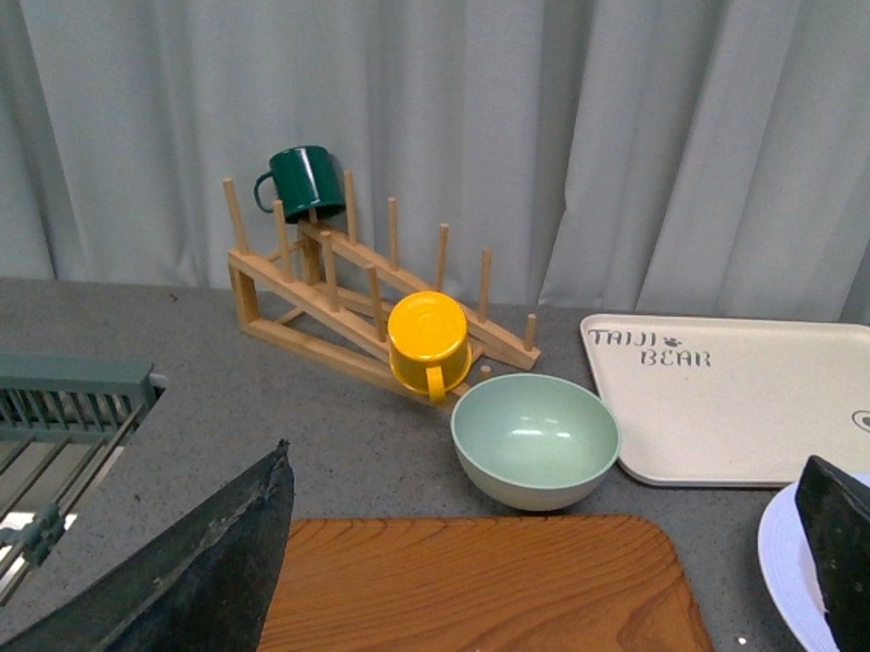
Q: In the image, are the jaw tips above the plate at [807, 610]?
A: yes
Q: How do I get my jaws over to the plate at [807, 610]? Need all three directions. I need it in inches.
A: 7.8 inches to the right, then 10.5 inches down, then 7.0 inches forward
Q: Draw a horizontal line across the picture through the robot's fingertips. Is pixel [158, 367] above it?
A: yes
